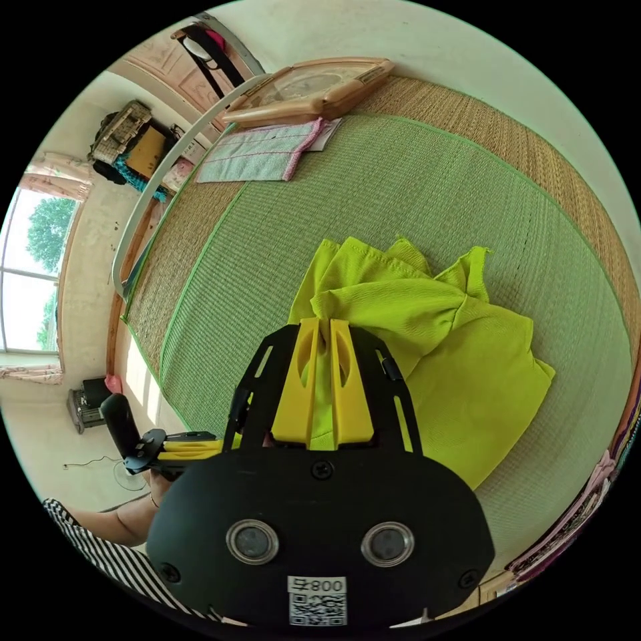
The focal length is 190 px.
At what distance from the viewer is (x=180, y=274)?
0.315 meters

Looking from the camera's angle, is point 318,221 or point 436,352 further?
point 318,221

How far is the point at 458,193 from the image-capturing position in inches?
6.85

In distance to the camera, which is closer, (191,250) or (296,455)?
(296,455)

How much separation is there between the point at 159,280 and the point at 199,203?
0.204m

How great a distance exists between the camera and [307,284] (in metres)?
0.219

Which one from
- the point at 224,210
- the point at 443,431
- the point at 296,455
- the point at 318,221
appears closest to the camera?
the point at 296,455

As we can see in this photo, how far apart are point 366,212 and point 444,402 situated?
247 millimetres

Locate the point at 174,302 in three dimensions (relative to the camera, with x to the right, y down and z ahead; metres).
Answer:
(-0.306, -0.047, 0.315)

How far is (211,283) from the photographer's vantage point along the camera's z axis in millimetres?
281

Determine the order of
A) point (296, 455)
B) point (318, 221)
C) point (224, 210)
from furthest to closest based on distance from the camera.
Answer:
point (224, 210)
point (318, 221)
point (296, 455)

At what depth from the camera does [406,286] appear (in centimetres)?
16.5

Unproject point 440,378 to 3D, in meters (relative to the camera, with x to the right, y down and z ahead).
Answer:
(0.127, 0.057, 0.172)

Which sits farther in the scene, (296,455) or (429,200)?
(429,200)

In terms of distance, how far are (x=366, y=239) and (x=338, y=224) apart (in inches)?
1.70

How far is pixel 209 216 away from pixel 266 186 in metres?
0.141

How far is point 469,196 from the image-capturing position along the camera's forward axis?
0.170 m

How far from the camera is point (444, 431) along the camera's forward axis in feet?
0.546

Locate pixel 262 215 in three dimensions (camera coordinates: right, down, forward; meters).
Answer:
(-0.094, -0.173, 0.258)

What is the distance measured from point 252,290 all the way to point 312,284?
0.315 ft

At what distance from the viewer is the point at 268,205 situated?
25.6 centimetres

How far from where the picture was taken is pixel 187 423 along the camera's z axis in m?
0.288

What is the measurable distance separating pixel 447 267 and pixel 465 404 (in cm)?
15.8
